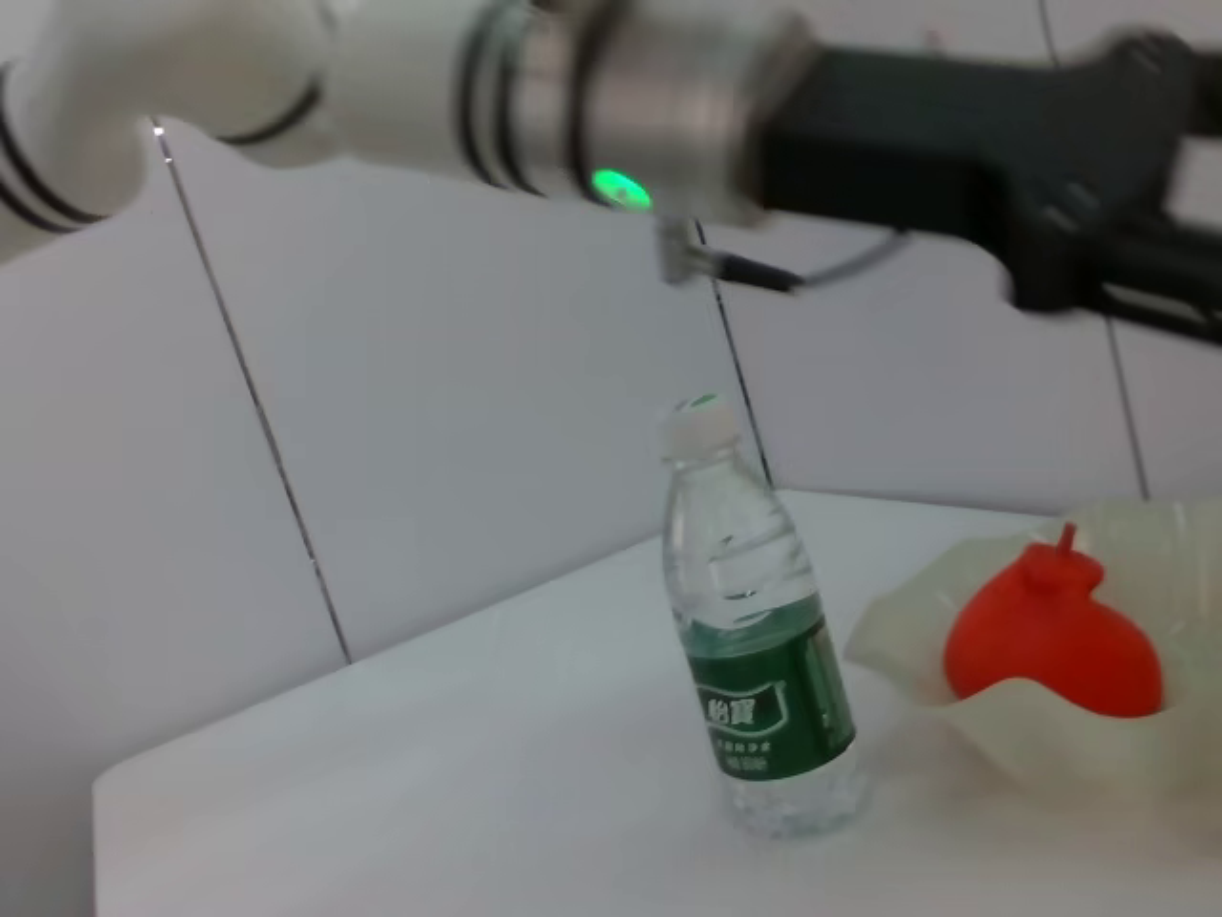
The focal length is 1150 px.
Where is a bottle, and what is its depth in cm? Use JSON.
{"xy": [758, 652], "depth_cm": 44.9}
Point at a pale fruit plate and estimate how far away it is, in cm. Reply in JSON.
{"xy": [1012, 747], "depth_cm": 42.9}
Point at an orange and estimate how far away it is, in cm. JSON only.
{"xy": [1051, 640], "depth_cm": 46.9}
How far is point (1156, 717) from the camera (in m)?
0.38
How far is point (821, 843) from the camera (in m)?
0.46
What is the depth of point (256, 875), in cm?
58.3
